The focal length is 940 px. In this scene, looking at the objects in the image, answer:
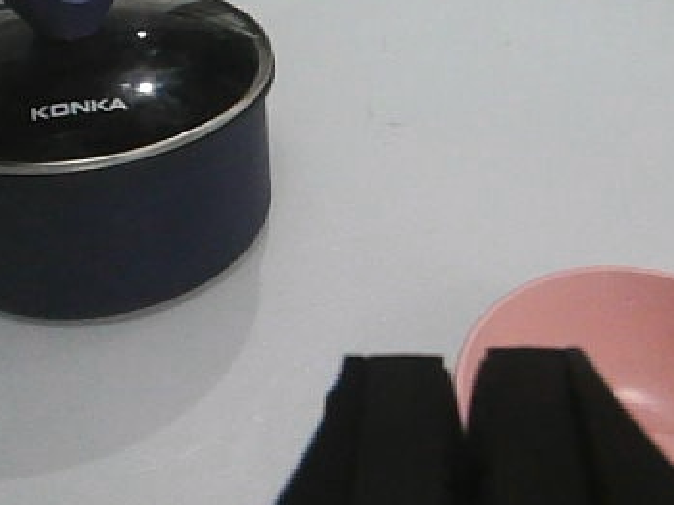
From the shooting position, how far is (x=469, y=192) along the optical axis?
511 millimetres

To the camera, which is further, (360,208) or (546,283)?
(360,208)

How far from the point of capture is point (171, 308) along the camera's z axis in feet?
1.46

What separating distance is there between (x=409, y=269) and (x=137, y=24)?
17.3 centimetres

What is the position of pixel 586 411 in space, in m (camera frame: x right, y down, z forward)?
(0.026, 0.017, 0.099)

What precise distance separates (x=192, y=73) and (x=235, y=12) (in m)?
0.07

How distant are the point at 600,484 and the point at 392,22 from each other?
0.61 metres

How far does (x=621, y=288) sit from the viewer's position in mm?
372

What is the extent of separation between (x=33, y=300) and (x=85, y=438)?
7.1 centimetres

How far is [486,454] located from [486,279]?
14.37 inches

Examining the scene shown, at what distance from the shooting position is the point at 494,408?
0.339 feet

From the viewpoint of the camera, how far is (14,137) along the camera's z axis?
0.39 metres

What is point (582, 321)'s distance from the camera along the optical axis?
1.229ft

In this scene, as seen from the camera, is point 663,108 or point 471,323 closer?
point 471,323

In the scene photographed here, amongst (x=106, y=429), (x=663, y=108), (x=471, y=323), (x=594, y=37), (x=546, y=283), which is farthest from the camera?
(x=594, y=37)

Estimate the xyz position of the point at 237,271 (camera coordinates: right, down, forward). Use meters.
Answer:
(-0.047, 0.009, 0.462)

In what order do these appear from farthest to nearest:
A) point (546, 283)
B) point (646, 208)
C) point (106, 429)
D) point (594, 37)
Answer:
point (594, 37)
point (646, 208)
point (106, 429)
point (546, 283)

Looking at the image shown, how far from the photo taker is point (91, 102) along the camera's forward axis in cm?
39.5

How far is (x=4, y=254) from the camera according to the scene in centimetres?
41.1

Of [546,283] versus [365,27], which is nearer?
[546,283]

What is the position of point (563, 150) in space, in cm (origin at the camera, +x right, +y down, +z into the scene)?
(13.3, -5.9, 54.2)

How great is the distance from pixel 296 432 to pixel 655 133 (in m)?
0.30

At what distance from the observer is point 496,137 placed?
555mm
